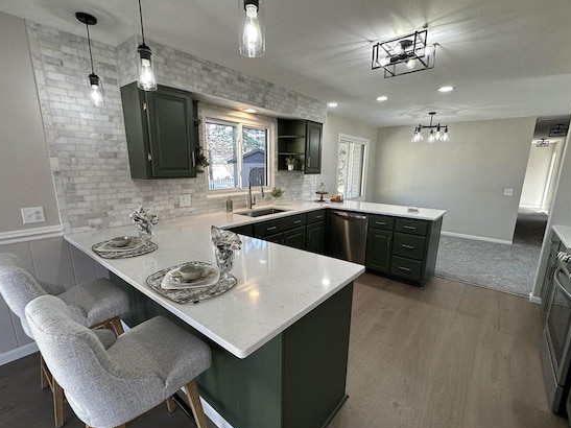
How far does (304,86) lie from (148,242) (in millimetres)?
2689

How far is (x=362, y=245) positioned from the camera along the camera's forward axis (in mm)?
3647

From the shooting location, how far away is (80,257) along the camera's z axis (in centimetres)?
235

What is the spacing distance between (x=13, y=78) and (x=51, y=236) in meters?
1.15

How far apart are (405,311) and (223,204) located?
241 centimetres

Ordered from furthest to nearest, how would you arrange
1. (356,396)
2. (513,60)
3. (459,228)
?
(459,228), (513,60), (356,396)

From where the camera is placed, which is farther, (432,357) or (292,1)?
(432,357)

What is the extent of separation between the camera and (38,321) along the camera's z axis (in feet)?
2.73

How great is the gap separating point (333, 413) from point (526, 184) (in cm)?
1241

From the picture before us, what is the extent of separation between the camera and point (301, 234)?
352 centimetres

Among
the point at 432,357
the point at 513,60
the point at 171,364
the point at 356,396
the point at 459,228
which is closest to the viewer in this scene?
the point at 171,364

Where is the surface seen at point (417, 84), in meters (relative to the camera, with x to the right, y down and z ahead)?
(1.56, -1.52, 3.16)

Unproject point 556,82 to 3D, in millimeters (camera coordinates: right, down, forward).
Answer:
(3034, -1450, 2953)

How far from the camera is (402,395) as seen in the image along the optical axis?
170cm

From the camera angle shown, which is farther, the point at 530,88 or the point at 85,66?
the point at 530,88

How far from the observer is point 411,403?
1.63 m

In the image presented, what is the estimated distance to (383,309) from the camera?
108 inches

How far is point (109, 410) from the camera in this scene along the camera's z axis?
91 centimetres

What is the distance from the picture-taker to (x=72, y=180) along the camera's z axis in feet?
7.37

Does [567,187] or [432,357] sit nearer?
[432,357]

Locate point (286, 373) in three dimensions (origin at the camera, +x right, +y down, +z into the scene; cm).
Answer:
(1, 69, 111)

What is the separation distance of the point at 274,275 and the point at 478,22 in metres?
2.17

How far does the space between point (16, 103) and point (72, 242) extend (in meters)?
1.04
